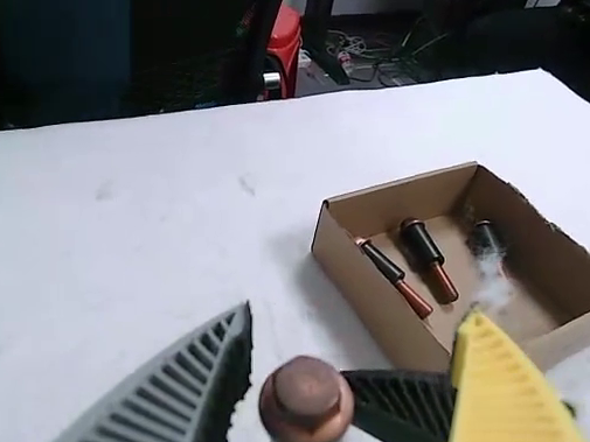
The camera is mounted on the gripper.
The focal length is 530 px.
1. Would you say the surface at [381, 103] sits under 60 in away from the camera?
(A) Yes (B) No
A
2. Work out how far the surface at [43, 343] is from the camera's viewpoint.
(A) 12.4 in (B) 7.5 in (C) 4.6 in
A
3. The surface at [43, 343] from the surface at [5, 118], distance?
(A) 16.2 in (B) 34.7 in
A
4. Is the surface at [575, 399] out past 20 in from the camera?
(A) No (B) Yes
A
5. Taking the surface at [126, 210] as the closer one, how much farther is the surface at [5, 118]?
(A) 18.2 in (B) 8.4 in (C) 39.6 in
B
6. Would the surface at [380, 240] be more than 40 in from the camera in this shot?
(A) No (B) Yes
A
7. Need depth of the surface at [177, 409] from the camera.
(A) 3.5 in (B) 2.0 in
A
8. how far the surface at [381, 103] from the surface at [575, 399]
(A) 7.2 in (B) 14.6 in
B
